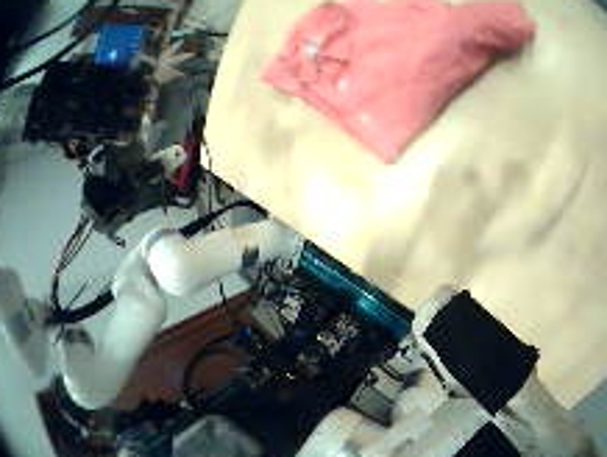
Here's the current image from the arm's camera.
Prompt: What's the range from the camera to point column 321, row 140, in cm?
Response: The camera is 38.3cm from point column 321, row 140.

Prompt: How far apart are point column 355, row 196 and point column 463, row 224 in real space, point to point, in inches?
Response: roughly 7.2in

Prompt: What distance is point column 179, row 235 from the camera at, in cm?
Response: Approximately 36.9cm.

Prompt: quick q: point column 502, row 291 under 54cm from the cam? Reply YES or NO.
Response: YES

